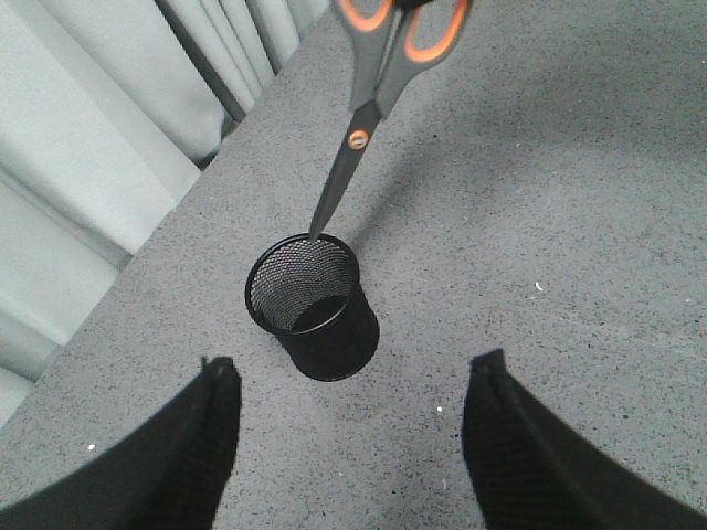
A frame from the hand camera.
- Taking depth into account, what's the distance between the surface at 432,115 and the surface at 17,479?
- 0.530 m.
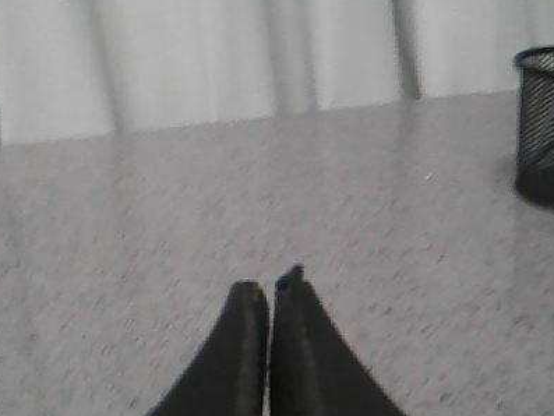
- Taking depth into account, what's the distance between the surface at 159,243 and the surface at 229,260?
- 0.053 m.
